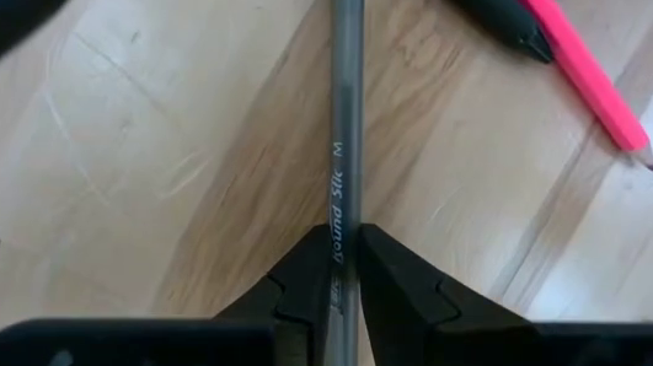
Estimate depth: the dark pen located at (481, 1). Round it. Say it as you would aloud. nine centimetres
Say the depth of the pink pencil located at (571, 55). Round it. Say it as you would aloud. ten centimetres
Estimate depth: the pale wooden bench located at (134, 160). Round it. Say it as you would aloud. nine centimetres
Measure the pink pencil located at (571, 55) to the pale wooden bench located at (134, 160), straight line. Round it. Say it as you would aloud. eleven centimetres
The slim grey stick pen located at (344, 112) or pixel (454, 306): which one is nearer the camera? pixel (454, 306)
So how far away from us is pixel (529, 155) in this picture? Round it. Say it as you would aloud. ten centimetres
